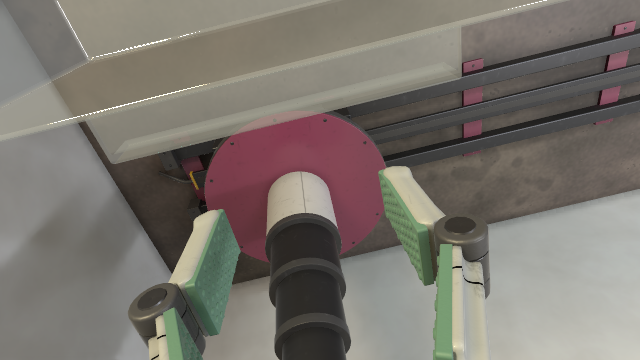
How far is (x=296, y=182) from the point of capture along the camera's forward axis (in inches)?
33.12

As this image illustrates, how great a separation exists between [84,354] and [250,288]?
1.978 feet

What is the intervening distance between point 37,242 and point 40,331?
0.189m

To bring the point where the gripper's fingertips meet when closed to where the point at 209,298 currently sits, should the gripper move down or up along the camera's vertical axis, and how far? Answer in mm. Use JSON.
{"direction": "down", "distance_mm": 23}

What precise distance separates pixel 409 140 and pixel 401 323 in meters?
0.579

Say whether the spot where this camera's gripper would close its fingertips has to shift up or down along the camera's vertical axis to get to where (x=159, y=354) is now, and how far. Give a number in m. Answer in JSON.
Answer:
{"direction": "down", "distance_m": 0.027}

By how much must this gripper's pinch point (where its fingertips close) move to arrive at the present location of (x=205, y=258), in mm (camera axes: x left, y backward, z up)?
(36, 28, -10)

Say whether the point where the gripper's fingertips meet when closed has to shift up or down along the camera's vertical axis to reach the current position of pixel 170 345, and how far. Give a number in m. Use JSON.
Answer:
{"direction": "down", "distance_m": 0.025}

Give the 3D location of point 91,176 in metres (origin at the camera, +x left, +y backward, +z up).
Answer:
(0.656, -1.030, 0.010)

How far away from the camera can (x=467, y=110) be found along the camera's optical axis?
110.4 cm

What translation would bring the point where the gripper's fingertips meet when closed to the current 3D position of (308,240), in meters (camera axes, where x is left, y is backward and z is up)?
(0.016, -0.524, -0.096)

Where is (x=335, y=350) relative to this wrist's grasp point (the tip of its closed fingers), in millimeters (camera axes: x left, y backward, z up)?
(-28, -364, -229)

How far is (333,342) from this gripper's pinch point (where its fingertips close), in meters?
0.435

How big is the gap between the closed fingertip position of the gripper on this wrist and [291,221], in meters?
0.572

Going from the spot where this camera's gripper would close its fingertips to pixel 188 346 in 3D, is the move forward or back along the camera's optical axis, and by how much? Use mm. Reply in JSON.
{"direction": "back", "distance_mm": 58}

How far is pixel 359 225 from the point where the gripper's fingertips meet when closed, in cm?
85.1

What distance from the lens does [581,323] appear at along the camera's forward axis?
39.38 inches

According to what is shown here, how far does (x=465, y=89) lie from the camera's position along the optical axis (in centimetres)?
105.4

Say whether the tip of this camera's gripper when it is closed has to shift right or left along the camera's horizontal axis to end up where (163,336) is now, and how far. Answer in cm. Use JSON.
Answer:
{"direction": "left", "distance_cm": 3.8}

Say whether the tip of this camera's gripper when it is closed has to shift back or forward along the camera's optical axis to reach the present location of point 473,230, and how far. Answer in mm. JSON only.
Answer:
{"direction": "back", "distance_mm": 51}
